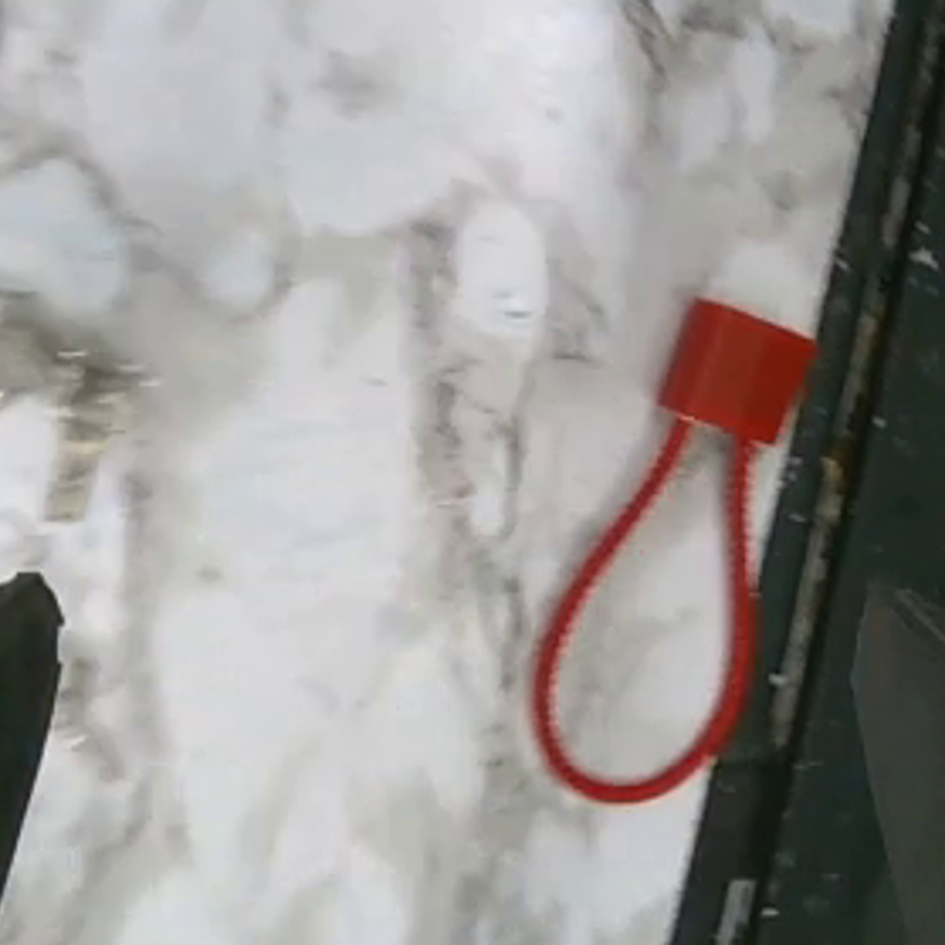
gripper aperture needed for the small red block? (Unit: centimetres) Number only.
3.5
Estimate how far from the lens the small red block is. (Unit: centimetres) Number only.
34.5
